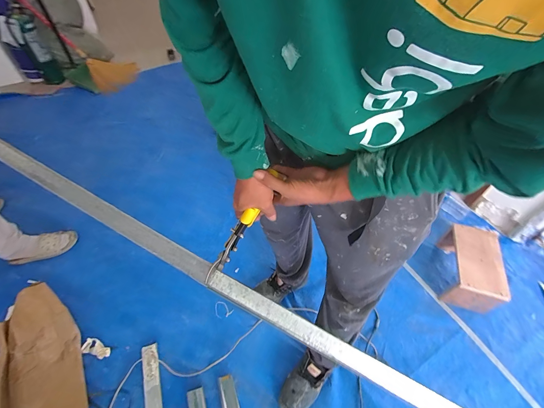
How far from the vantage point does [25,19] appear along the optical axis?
1859 millimetres

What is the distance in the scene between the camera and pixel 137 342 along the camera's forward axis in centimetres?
104.8

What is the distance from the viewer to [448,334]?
3.614ft

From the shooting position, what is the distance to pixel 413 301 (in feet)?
3.819

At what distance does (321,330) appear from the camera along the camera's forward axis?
519 mm

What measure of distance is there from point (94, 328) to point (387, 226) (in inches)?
44.09

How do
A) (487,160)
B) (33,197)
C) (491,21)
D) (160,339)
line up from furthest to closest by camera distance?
(33,197) > (160,339) > (487,160) > (491,21)

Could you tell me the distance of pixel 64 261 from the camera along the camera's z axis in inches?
49.14

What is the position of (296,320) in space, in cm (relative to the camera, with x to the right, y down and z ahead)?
(4.5, 21.4, 51.7)

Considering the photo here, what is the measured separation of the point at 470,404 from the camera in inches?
37.37

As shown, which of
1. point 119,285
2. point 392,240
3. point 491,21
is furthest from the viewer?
point 119,285

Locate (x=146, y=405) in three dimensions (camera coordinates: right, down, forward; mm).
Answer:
(-404, 651, 910)

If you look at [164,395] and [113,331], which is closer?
[164,395]

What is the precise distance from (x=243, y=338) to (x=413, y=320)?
0.675 metres

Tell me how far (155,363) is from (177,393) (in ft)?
0.440

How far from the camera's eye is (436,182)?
0.356 meters

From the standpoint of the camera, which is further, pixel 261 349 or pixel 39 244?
pixel 39 244

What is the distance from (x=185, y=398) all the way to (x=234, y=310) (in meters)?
0.318

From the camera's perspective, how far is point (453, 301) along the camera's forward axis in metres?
1.151

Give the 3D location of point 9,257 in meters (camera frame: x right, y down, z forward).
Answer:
(-1.094, 0.221, 1.174)

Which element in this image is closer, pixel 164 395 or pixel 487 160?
pixel 487 160

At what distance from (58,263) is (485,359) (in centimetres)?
177.8

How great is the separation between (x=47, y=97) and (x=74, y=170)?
0.862 meters
